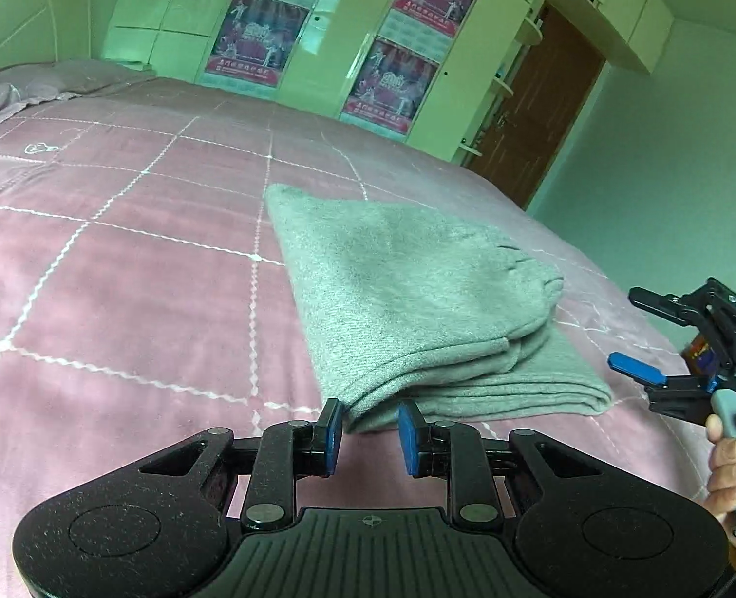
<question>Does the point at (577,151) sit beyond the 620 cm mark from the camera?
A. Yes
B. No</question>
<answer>B. No</answer>
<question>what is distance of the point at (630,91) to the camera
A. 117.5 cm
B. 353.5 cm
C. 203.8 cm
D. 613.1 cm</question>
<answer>C. 203.8 cm</answer>
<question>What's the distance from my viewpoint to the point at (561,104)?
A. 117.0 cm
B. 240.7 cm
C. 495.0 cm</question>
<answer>B. 240.7 cm</answer>
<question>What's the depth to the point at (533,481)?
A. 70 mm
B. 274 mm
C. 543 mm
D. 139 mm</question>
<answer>A. 70 mm</answer>
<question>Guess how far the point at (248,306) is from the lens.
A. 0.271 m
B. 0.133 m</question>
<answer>A. 0.271 m</answer>
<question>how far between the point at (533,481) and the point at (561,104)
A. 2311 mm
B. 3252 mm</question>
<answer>B. 3252 mm</answer>
